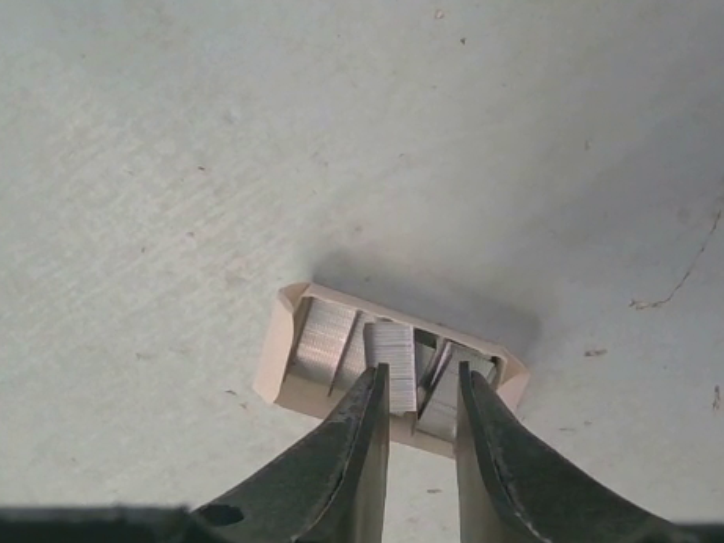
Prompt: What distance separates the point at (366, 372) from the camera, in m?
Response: 0.138 m

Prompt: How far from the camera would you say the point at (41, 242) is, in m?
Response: 0.185 m

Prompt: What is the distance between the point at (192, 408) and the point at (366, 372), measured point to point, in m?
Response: 0.079 m

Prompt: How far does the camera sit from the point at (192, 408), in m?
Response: 0.196 m

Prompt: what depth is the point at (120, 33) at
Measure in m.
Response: 0.165 m

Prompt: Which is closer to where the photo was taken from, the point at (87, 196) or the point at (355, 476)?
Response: the point at (355, 476)

